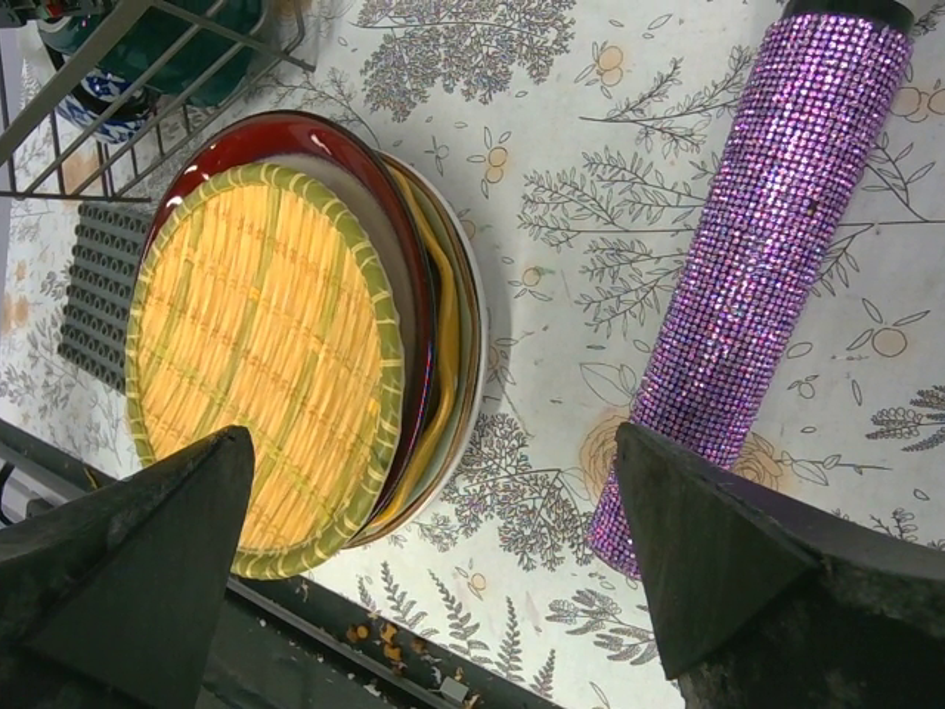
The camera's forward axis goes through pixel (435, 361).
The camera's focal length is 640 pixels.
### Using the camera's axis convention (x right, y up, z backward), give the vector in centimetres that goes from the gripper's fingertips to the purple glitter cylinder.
(11.2, 9.9, -2.9)

